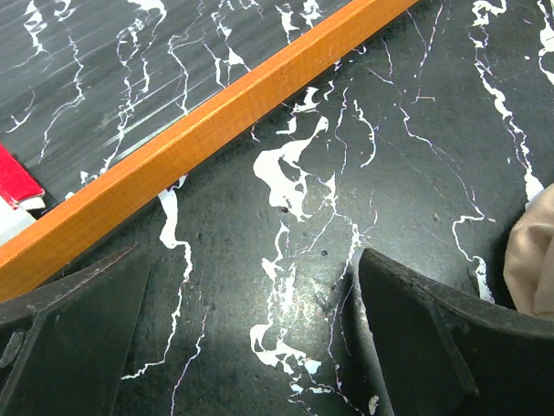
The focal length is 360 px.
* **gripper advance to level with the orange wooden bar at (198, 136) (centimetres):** 4.0
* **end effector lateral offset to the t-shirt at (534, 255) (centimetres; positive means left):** -11.7
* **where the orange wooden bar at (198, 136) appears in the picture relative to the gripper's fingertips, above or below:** above
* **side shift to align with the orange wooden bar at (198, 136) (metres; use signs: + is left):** 0.023
